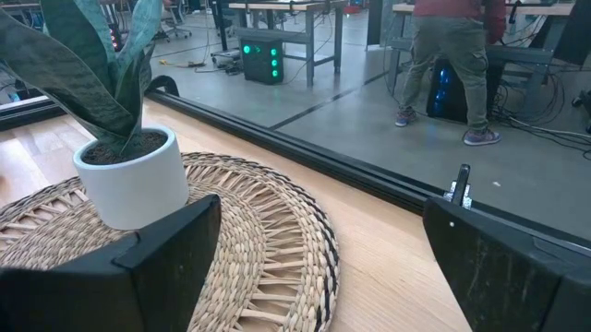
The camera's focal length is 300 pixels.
the depth at pixel (x=379, y=56)?
Answer: Roughly 3.87 meters
the depth at pixel (x=579, y=80)?
Answer: Roughly 2.59 meters
the depth at pixel (x=477, y=22)?
Answer: Roughly 1.65 meters
